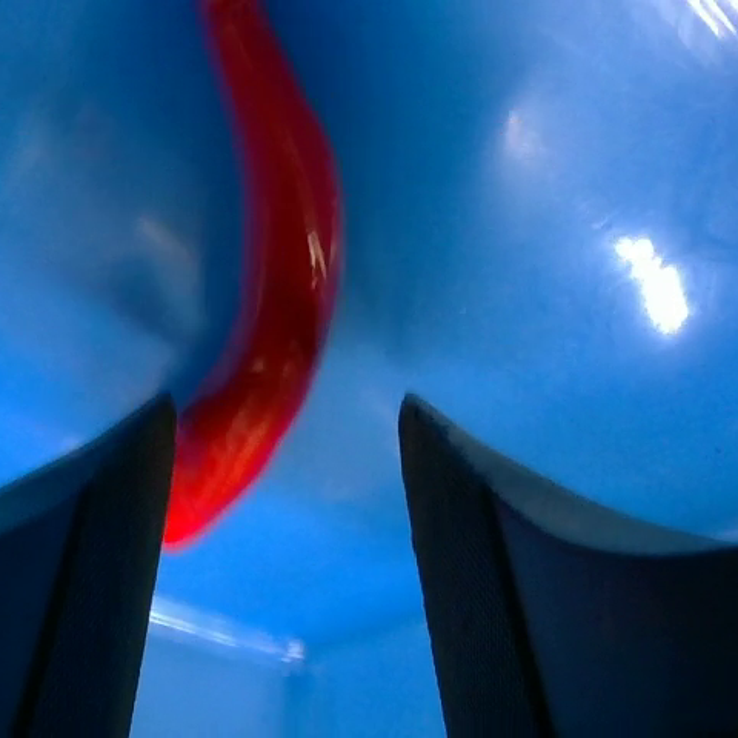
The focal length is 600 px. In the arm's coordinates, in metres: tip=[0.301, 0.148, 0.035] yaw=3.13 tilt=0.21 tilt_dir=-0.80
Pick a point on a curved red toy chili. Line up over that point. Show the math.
Curved red toy chili: at (248, 403)
Where the gripper would land: (306, 352)
Offset right in the image ≈ -0.017 m
Offset up in the image ≈ -0.016 m
Image right, in the arm's axes = (cos(yaw), sin(yaw)) = (cos(3.13), sin(3.13)) = (-1.000, 0.012)
Image up, in the arm's axes = (-sin(yaw), cos(yaw)) = (-0.012, -1.000)
Move = offset right × image right + offset up × image up = -0.017 × (-1.000, 0.012) + (-0.016) × (-0.012, -1.000) = (0.017, 0.016) m
Target = tip + move = (0.301, 0.148) + (0.017, 0.016) = (0.318, 0.164) m
Length of the move = √(0.017² + 0.016²) = 0.023 m
Already lined up (within 0.02 m)? 0.023 ≥ 0.02, so no
